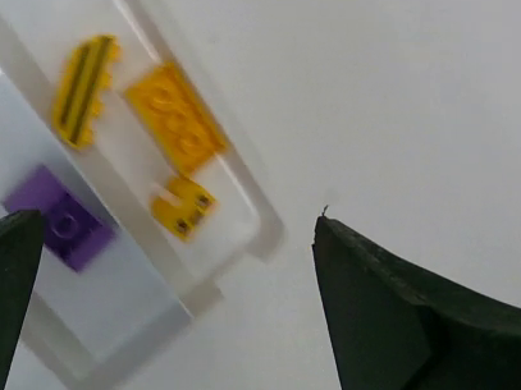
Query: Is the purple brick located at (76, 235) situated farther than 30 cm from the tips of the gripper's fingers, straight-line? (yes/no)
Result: No
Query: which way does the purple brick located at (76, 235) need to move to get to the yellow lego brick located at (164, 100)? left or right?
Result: Right
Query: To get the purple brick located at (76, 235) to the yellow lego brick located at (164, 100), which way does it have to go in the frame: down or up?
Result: Up
